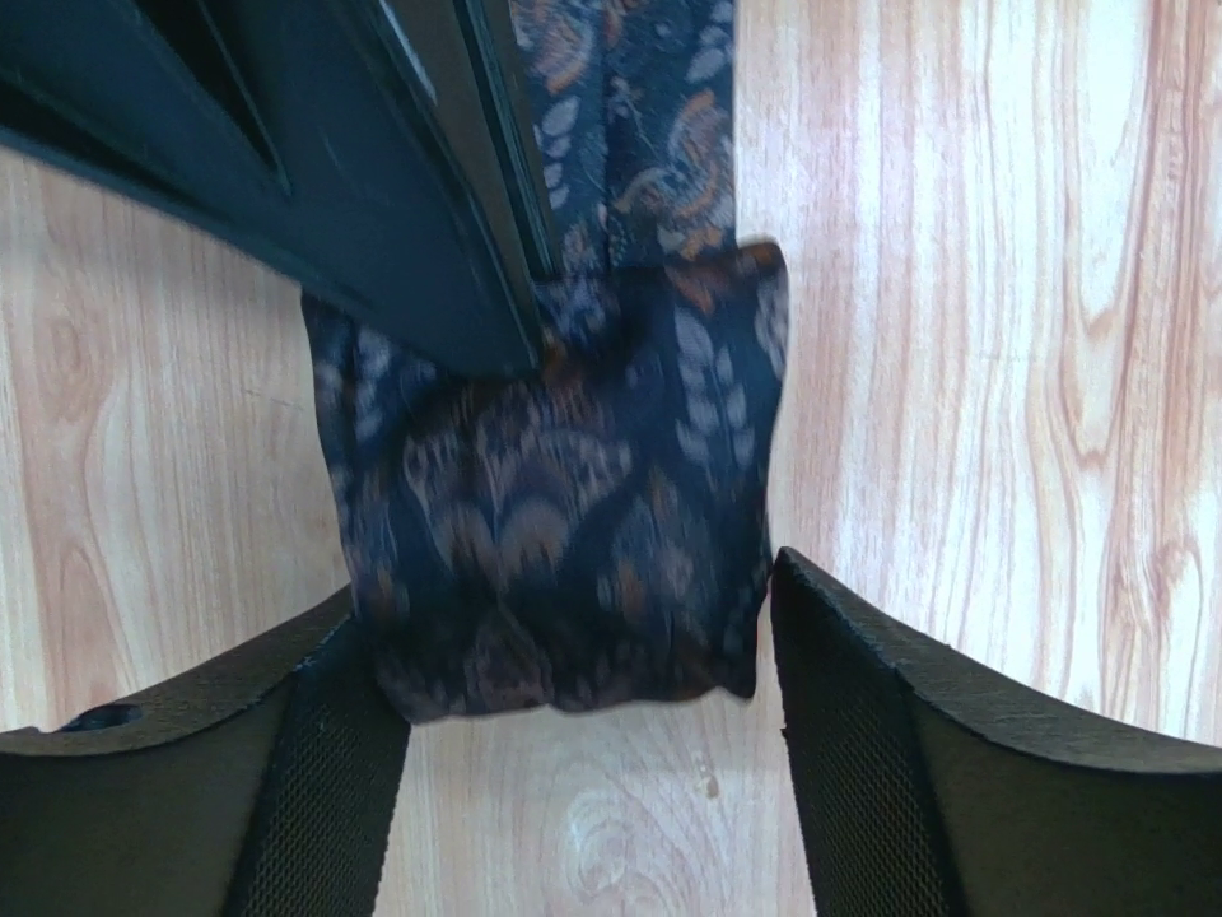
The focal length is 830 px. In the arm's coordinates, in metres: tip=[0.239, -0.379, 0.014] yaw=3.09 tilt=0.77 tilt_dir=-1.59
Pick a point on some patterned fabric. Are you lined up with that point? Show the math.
Patterned fabric: pixel (550, 494)
Spot straight below the gripper: (600, 571)
Error right in the image ≈ -0.005 m
Error up in the image ≈ 0.020 m
Image right, in the arm's axes = (cos(yaw), sin(yaw)) = (cos(3.09), sin(3.09)) = (-0.999, 0.052)
Image up, in the arm's axes = (-sin(yaw), cos(yaw)) = (-0.052, -0.999)
Move = error right × image right + error up × image up = -0.005 × (-0.999, 0.052) + 0.020 × (-0.052, -0.999) = (0.004, -0.020) m
Goal = tip + move = (0.239, -0.379) + (0.004, -0.020) = (0.243, -0.399) m
Distance to move = √(0.004² + (-0.020)²) = 0.02040 m
Lined up (within 0.02 m)? 0.02040 ≥ 0.02, so no
